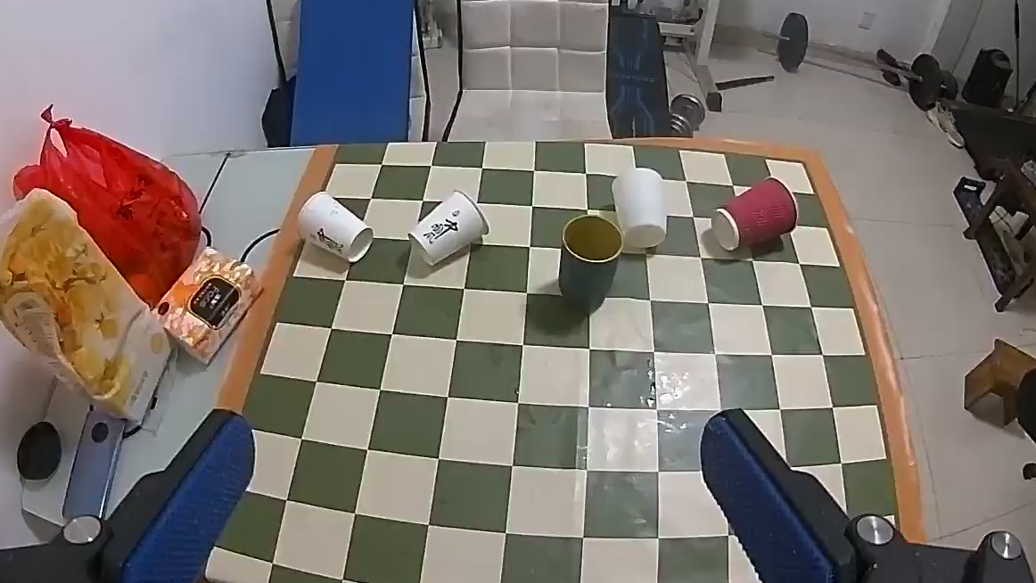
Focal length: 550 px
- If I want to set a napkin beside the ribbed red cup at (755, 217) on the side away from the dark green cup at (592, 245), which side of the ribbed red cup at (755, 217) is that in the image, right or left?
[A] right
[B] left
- A
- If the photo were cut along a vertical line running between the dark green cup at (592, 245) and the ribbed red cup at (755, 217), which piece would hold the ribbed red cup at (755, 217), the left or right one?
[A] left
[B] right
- B
